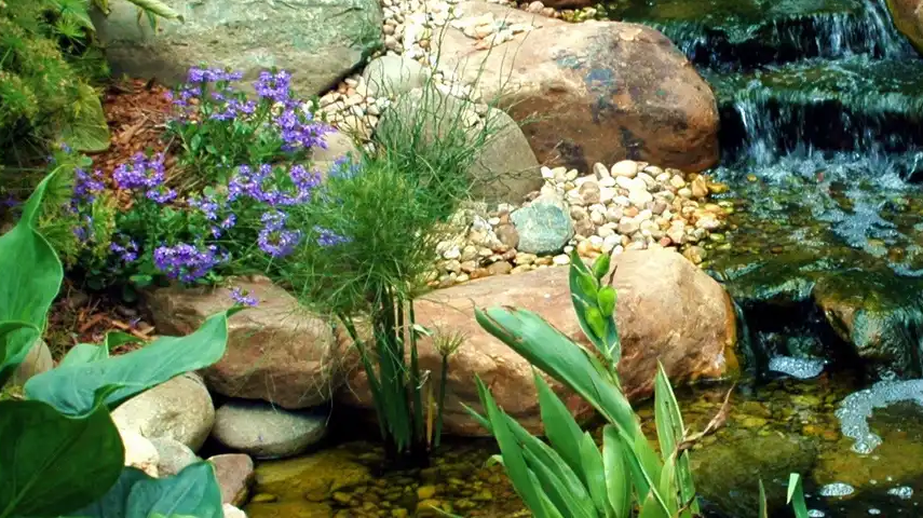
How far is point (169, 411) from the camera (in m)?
4.434
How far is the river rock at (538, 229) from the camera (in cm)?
557.0
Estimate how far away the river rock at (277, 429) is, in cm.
459.0
